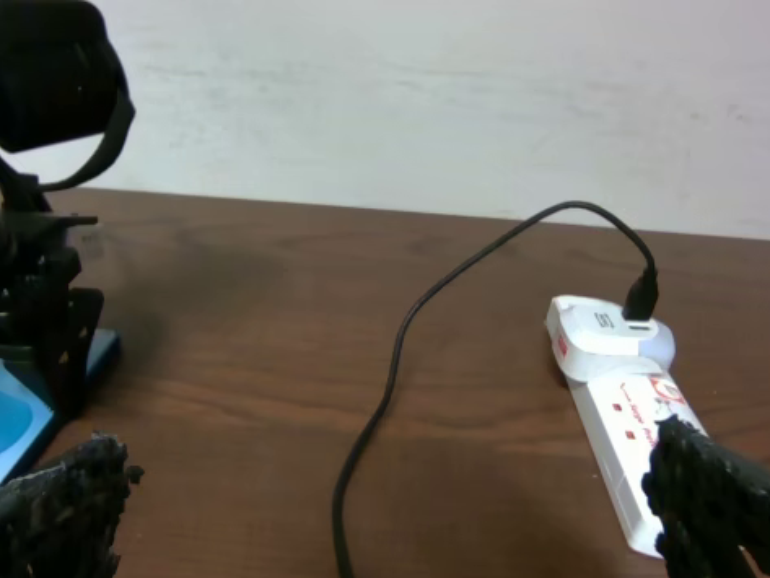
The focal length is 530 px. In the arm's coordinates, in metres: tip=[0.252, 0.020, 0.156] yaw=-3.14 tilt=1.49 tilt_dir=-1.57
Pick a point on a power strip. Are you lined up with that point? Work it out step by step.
Power strip: pixel (614, 352)
Going straight down, the gripper lands: below the image
Gap right in the image ≈ 0.149 m
Gap up in the image ≈ 0.197 m
Image right, in the arm's axes = (cos(yaw), sin(yaw)) = (cos(-3.14), sin(-3.14)) = (-1.000, -0.002)
Image up, in the arm's axes = (-sin(yaw), cos(yaw)) = (0.002, -1.000)
Move = gap right × image right + gap up × image up = 0.149 × (-1.000, -0.002) + 0.197 × (0.002, -1.000) = (-0.149, -0.197) m
Target = tip + move = (0.252, 0.020) + (-0.149, -0.197) = (0.103, -0.177) m
Length of the move = √((-0.149)² + (-0.197)²) = 0.247 m
Lined up (within 0.02 m)? 0.247 ≥ 0.02, so no
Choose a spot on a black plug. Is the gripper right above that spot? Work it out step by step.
Black plug: pixel (643, 293)
Going straight down, the gripper lands: below the image
Gap right in the image ≈ 0.169 m
Gap up in the image ≈ 0.220 m
Image right, in the arm's axes = (cos(yaw), sin(yaw)) = (cos(-3.14), sin(-3.14)) = (-1.000, -0.002)
Image up, in the arm's axes = (-sin(yaw), cos(yaw)) = (0.002, -1.000)
Move = gap right × image right + gap up × image up = 0.169 × (-1.000, -0.002) + 0.220 × (0.002, -1.000) = (-0.169, -0.220) m
Target = tip + move = (0.252, 0.020) + (-0.169, -0.220) = (0.083, -0.200) m
Length of the move = √((-0.169)² + (-0.220)²) = 0.277 m
Lined up (within 0.02 m)? 0.277 ≥ 0.02, so no
